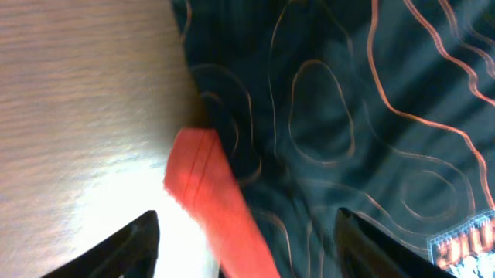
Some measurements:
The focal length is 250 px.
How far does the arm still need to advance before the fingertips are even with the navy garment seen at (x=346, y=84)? ~70 mm
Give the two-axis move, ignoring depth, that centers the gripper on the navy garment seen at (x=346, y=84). Right: 57 mm and up: 40 mm
